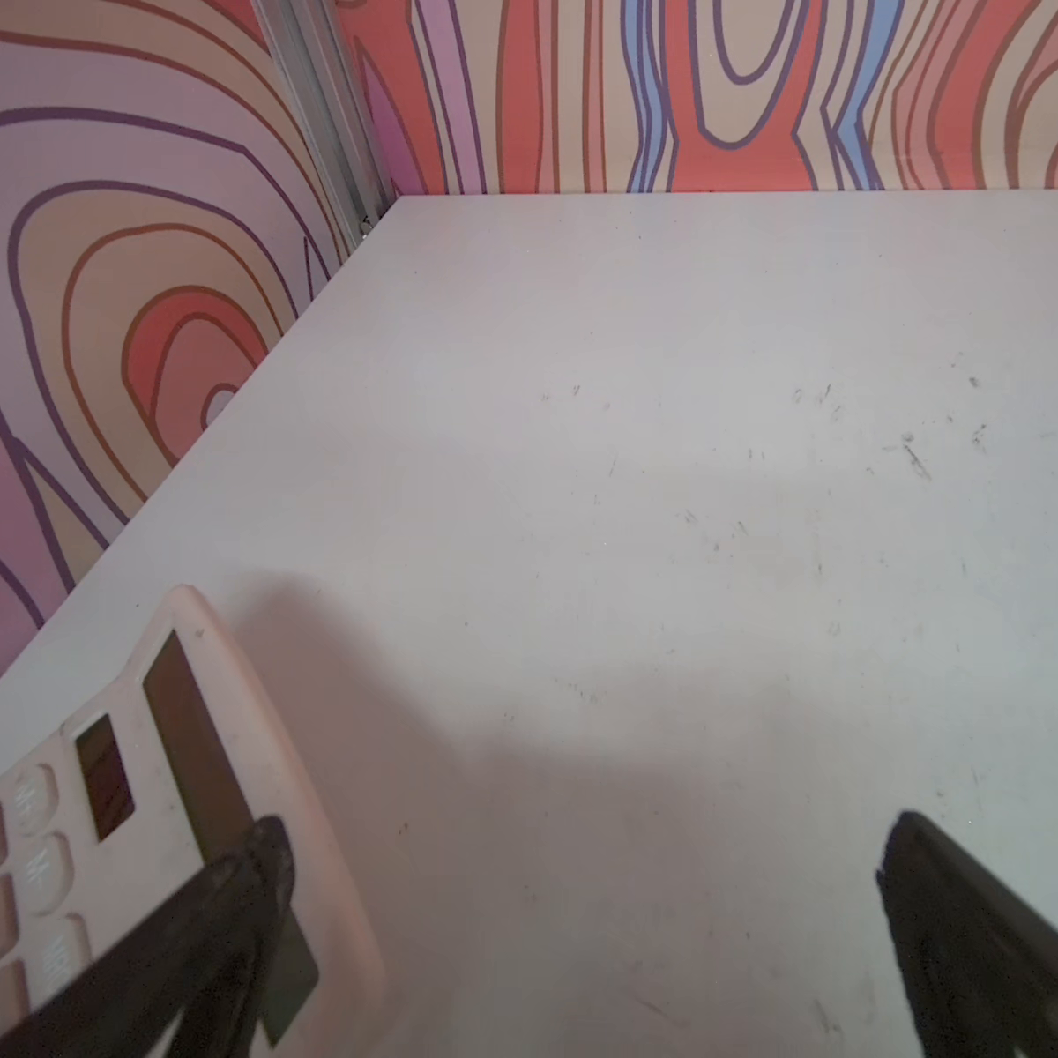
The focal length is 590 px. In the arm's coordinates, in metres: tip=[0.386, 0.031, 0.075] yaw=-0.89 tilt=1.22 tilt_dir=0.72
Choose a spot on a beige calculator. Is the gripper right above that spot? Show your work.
Beige calculator: at (6, 860)
Where the gripper would land: (604, 945)
Offset right in the picture ~ -0.147 m
Offset up in the picture ~ 0.017 m
Picture right, in the arm's axes = (cos(yaw), sin(yaw)) = (cos(-0.89), sin(-0.89)) = (0.629, -0.777)
Picture up, in the arm's axes = (-sin(yaw), cos(yaw)) = (0.777, 0.629)
Move = offset right * picture right + offset up * picture up = -0.147 * (0.629, -0.777) + 0.017 * (0.777, 0.629) = (-0.079, 0.125) m
Target = tip + move = (0.386, 0.031) + (-0.079, 0.125) = (0.307, 0.156) m
Length of the move = sqrt((-0.079)**2 + 0.125**2) = 0.148 m
Lined up (within 0.02 m)? 0.148 >= 0.02, so no
